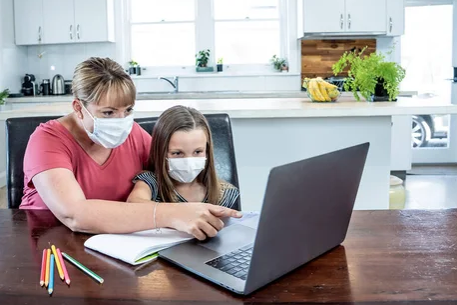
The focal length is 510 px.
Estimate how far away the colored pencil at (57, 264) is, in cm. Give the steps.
Edges: (53, 244), (63, 280)
True size across the line of sight ≈ 7.0 cm
Apparent size = √((63 - 53)² + (280 - 244)²) = 37 px
Depth = focal length × true size / apparent size = 510 × 7.0 / 37 = 96.5 cm
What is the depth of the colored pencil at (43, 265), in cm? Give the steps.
Edges: (44, 248), (41, 286)
True size across the line of sight ≈ 7.1 cm
Apparent size = √((44 - 41)² + (286 - 248)²) = 38 px
Depth = focal length × true size / apparent size = 510 × 7.1 / 38 = 95.3 cm
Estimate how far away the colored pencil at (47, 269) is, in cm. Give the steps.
Edges: (49, 248), (46, 286)
True size across the line of sight ≈ 7.2 cm
Apparent size = √((49 - 46)² + (286 - 248)²) = 38 px
Depth = focal length × true size / apparent size = 510 × 7.2 / 38 = 96.6 cm
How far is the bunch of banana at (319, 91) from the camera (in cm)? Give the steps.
Edges: (303, 86), (337, 86)
True size across the line of sight ≈ 20.6 cm
Apparent size = 337 - 303 = 34 px
Depth = focal length × true size / apparent size = 510 × 20.6 / 34 = 309.0 cm
